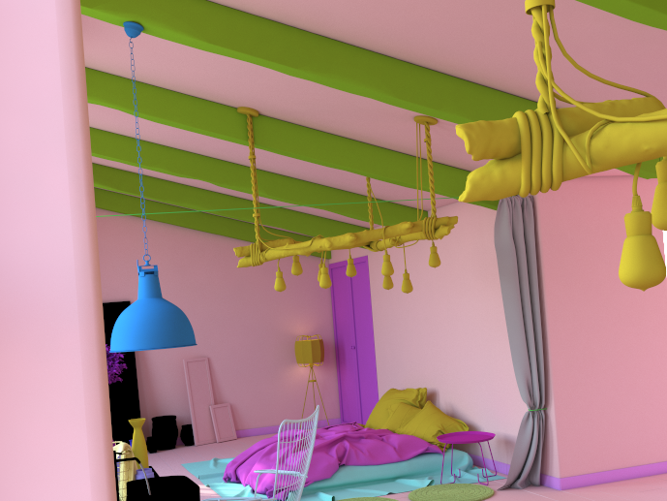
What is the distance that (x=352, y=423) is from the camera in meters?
10.5

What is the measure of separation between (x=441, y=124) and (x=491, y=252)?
229cm

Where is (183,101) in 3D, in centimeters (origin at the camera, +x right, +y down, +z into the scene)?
(-128, -127, 741)

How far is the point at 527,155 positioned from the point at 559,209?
6.42 meters

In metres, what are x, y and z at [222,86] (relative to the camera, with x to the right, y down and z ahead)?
(-0.91, -1.33, 7.07)

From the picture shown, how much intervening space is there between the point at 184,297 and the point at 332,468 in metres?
5.05

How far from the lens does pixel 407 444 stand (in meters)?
9.22

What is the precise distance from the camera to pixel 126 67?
700 centimetres

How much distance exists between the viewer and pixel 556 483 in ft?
26.1

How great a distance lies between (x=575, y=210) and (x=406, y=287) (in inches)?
79.1

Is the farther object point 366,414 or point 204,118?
point 366,414

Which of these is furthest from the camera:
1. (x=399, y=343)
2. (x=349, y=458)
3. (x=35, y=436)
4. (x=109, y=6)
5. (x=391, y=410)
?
(x=399, y=343)

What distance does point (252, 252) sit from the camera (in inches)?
293

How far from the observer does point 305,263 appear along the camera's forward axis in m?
13.6

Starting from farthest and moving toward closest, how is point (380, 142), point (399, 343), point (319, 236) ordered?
point (399, 343) → point (380, 142) → point (319, 236)

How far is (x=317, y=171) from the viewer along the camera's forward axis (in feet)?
30.5

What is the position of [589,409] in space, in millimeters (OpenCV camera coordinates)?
(2430, 1510, 8104)

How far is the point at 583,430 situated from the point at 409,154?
308 centimetres

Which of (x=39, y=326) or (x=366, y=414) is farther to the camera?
(x=366, y=414)

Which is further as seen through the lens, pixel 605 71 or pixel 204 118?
pixel 204 118

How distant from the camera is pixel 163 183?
11.1 m

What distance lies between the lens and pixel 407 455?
29.7 feet

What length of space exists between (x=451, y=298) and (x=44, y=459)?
9181 millimetres
